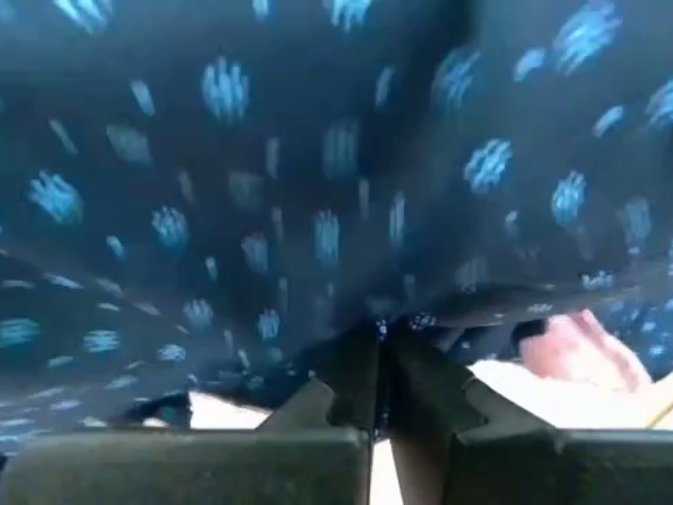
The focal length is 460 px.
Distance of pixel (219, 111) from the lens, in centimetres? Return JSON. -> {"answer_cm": 6.7}
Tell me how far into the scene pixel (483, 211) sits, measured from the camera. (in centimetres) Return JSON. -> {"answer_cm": 8.2}
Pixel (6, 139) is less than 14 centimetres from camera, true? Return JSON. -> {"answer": true}
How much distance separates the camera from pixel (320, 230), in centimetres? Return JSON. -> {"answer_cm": 8.4}
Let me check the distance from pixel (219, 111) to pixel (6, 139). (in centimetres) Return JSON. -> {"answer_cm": 3.1}
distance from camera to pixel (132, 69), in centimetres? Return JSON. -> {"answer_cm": 6.2}
